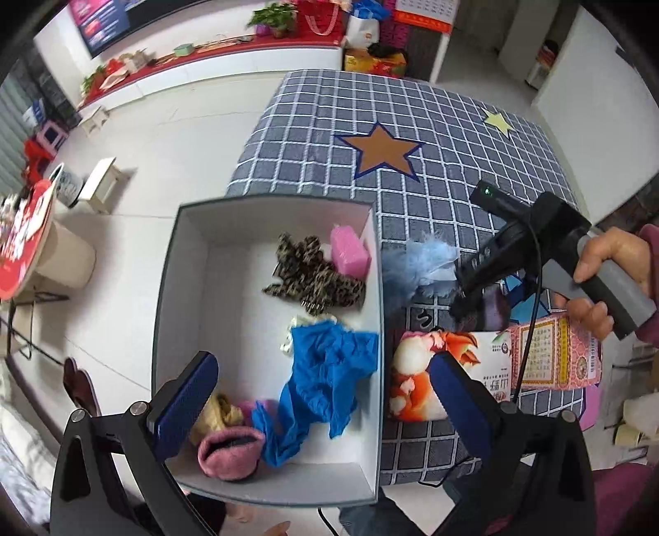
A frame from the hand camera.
* **point [270, 236] depth from viewpoint:** 303 millimeters
* **depth gap point [461, 318] vs point [159, 414]:** 182 millimeters
* **point [327, 270] z distance from camera:** 264 millimeters
* **estimated depth of point [151, 338]:** 811 millimeters
* **camera range to point [212, 105]:** 1194 millimeters
* **point [380, 430] depth:** 174 millimeters
* **line length point [380, 430] to point [461, 318]:** 148 millimeters
